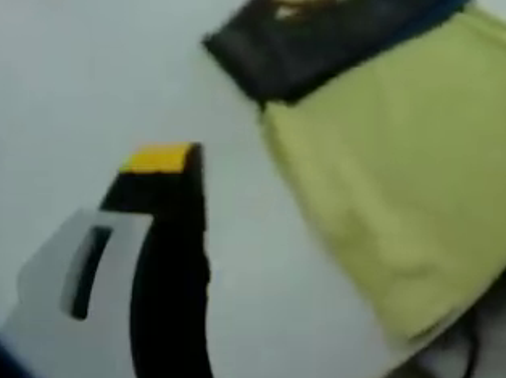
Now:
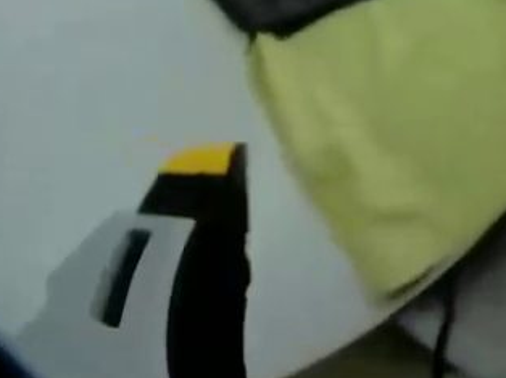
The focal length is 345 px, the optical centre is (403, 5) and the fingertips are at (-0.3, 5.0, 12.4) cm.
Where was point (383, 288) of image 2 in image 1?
[404, 334]
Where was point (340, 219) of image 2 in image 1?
[362, 276]
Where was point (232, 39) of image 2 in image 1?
[242, 107]
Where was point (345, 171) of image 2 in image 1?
[361, 231]
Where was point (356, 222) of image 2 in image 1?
[377, 279]
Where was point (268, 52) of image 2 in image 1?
[279, 121]
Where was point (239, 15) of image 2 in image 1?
[247, 82]
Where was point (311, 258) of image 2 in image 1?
[336, 310]
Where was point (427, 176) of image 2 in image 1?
[439, 230]
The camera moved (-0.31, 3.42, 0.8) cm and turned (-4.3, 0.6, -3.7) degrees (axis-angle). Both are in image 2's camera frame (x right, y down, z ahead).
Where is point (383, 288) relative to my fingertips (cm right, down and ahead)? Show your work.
Same point in image 1: (404, 334)
Lens distortion: too large to triangulate
Estimated depth ~ 15.5 cm
Right of the camera ~ -1.2 cm
Down from the camera ~ 17.2 cm
Offset = (right, down, depth) - fingertips = (-1.2, 17.2, 15.5) - (-0.3, 5.0, 12.4) = (-0.9, 12.2, 3.1) cm
Is that point where the fingertips would close? no
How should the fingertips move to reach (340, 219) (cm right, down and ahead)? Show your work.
Same point in image 1: (362, 276)
Lens distortion: too large to triangulate
Estimated depth ~ 19.0 cm
Right of the camera ~ -4.1 cm
Down from the camera ~ 14.0 cm
Offset = (right, down, depth) - fingertips = (-4.1, 14.0, 19.0) - (-0.3, 5.0, 12.4) = (-3.8, 9.0, 6.6) cm
Is that point where the fingertips would close? no
